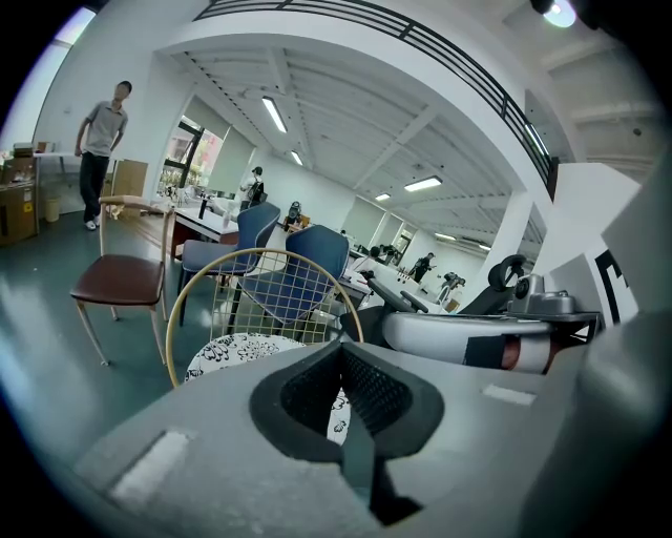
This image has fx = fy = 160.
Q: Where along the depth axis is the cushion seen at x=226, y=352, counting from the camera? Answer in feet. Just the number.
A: 1.1
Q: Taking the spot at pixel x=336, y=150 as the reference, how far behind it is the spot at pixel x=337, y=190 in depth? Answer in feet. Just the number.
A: 4.8
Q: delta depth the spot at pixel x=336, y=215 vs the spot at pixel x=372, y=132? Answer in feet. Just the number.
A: 9.7
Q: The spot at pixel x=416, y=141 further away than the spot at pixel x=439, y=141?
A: Yes.
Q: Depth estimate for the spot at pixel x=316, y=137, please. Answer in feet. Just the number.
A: 10.5
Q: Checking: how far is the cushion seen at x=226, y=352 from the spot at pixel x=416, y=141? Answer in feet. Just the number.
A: 9.9
